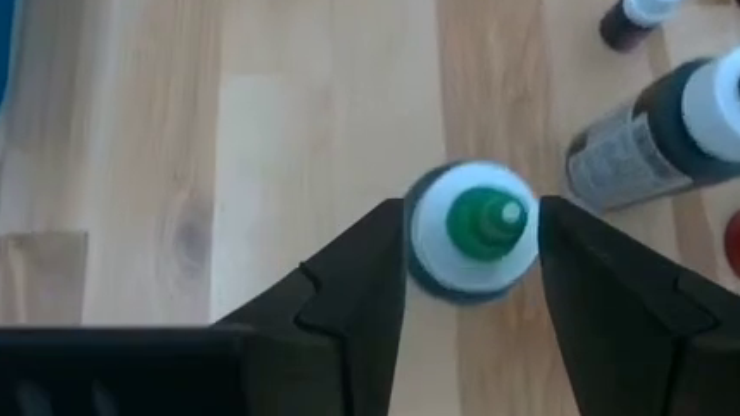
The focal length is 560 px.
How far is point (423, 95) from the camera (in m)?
0.225
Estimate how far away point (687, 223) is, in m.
0.222
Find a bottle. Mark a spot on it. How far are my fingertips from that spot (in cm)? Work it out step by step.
Where the fingertips would meet: at (478, 225), depth ≈ 11.0 cm
Bottle: at (727, 111), depth ≈ 13.2 cm
Forward = object depth - fingertip depth = 13.2 - 11.0 = 2.2 cm
Right of the fingertips ≈ 6.1 cm
Down from the fingertips ≈ -2.3 cm
Total distance = sqrt(forward^2 + right^2 + down^2) = sqrt(2.2^2 + 6.1^2 + (-2.3)^2) = 6.9 cm
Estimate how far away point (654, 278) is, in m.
0.070
